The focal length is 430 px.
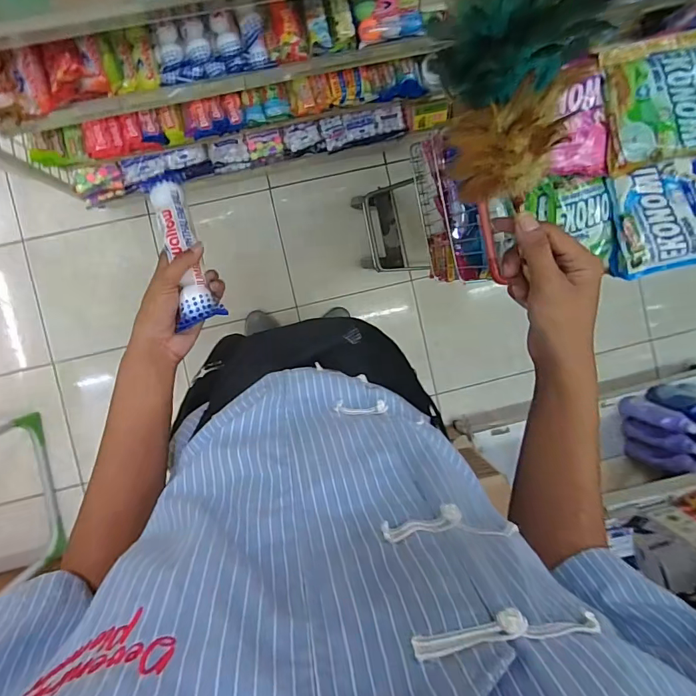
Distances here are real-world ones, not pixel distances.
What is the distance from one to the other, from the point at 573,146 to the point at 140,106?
0.717 metres

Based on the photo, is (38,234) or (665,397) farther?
(665,397)

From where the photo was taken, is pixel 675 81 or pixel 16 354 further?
pixel 16 354

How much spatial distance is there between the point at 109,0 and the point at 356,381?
0.542 m

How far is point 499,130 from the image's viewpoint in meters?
0.313

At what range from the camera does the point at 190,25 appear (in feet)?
2.048

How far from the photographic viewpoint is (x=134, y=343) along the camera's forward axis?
413mm

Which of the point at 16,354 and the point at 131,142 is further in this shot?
the point at 16,354

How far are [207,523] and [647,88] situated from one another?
779 millimetres

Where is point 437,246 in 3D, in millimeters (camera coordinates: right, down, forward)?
(188, -233, 943)

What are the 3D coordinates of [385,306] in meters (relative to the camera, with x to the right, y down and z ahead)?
(0.119, -0.165, 1.548)

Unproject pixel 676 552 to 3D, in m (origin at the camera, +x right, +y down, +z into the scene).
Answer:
(0.632, 0.384, 1.002)

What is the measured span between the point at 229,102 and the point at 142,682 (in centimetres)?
100.4

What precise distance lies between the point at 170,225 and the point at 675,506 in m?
1.259

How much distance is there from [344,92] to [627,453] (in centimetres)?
145.7

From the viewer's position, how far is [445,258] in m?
0.921

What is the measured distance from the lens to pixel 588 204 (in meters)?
0.650

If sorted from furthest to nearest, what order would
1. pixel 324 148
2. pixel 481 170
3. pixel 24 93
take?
pixel 324 148 > pixel 24 93 > pixel 481 170

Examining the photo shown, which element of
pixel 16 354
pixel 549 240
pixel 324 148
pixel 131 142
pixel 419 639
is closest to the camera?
pixel 419 639

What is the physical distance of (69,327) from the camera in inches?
53.20

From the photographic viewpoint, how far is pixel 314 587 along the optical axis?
0.245 meters

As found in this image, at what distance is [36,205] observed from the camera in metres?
1.226

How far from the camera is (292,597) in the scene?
0.237 meters
